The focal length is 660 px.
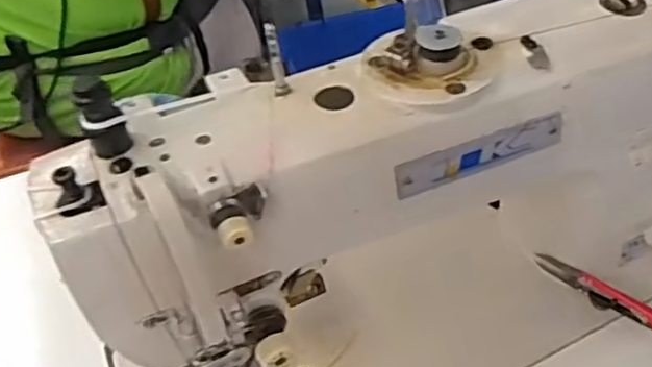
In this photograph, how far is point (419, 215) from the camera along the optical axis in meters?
0.584

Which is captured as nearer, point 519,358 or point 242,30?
point 519,358

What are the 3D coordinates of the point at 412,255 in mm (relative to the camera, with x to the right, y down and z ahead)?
(75, 61, 552)

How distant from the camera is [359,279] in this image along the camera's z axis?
1.777 ft

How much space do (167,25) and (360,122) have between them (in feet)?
2.746

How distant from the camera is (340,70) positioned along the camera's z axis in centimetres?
37.8

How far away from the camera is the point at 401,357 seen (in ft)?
1.609

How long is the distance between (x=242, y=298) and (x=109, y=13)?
767 mm

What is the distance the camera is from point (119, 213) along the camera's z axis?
0.323 metres

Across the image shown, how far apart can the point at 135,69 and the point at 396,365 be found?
0.773 m

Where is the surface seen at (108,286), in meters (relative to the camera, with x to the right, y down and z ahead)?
(-0.100, 0.049, 0.337)

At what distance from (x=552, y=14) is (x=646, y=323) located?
24.3 centimetres

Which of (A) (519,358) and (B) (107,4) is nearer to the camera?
(A) (519,358)

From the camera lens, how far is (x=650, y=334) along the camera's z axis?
0.462 metres

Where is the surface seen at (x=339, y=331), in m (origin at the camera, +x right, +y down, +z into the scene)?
(0.012, 0.113, 0.513)

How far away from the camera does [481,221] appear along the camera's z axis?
56.3 centimetres

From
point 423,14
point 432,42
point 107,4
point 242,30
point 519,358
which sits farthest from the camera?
point 242,30

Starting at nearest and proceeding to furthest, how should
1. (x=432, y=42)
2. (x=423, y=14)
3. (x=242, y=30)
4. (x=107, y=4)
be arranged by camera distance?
(x=432, y=42)
(x=423, y=14)
(x=107, y=4)
(x=242, y=30)

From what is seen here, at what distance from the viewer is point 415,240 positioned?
0.567 m

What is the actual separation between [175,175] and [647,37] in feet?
0.934

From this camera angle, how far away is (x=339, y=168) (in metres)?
0.345
